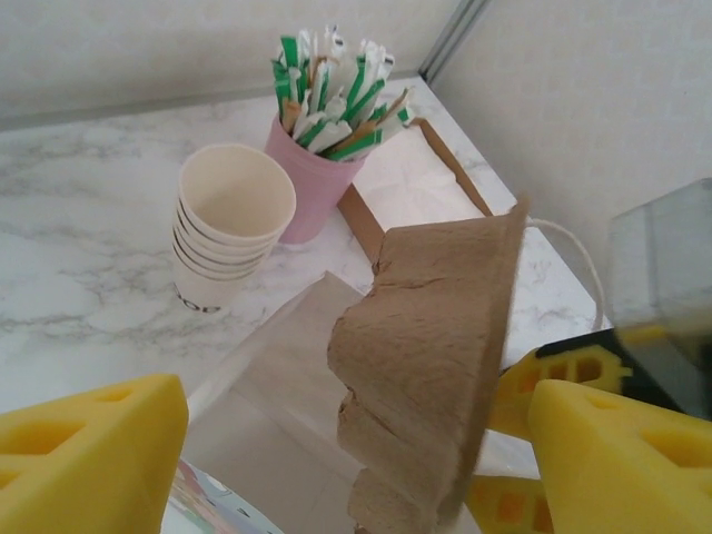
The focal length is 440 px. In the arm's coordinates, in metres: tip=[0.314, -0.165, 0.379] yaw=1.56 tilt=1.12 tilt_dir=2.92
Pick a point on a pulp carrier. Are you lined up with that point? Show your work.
Pulp carrier: pixel (428, 367)
Where the gripper would land, going straight down: (191, 501)
Gap right in the picture ≈ 0.015 m
Gap up in the picture ≈ 0.009 m
Picture right, in the arm's axes = (cos(yaw), sin(yaw)) = (cos(1.56), sin(1.56)) = (0.011, 1.000)
Picture up, in the arm's axes = (-sin(yaw), cos(yaw)) = (-1.000, 0.011)
Move = gap right × picture right + gap up × picture up = 0.015 × (0.011, 1.000) + 0.009 × (-1.000, 0.011) = (-0.009, 0.015) m
Goal = tip + move = (0.314, -0.165) + (-0.009, 0.015) = (0.305, -0.150) m
Length of the move = √((-0.009)² + 0.015²) = 0.017 m
Lined up (within 0.02 m)? 0.017 < 0.02, so yes
